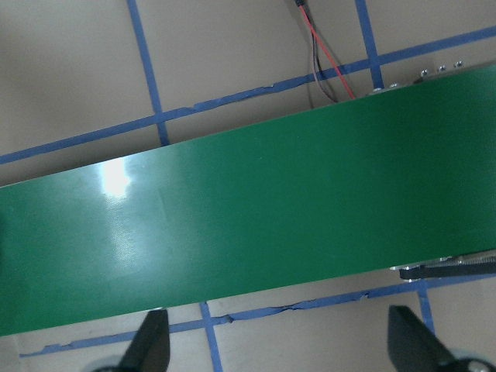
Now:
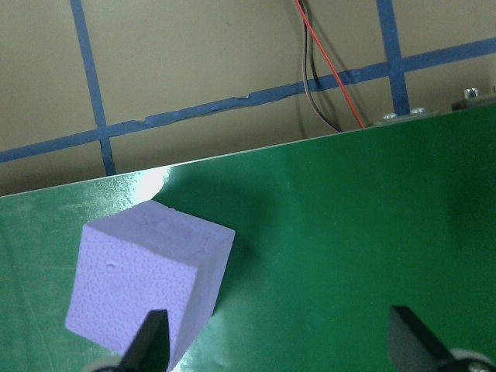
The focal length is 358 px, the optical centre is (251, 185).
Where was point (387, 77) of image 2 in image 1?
[368, 69]
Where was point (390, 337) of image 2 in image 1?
on the gripper
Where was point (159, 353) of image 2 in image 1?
on the gripper
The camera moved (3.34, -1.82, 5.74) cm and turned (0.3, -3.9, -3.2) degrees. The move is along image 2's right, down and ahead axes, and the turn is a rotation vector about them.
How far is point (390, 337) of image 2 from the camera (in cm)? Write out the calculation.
Same point in image 1: it moves with the camera, so can't triangulate
Depth ≈ 14.6 cm
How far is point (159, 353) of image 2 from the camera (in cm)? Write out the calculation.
Same point in image 1: it moves with the camera, so can't triangulate
Depth ≈ 13.0 cm
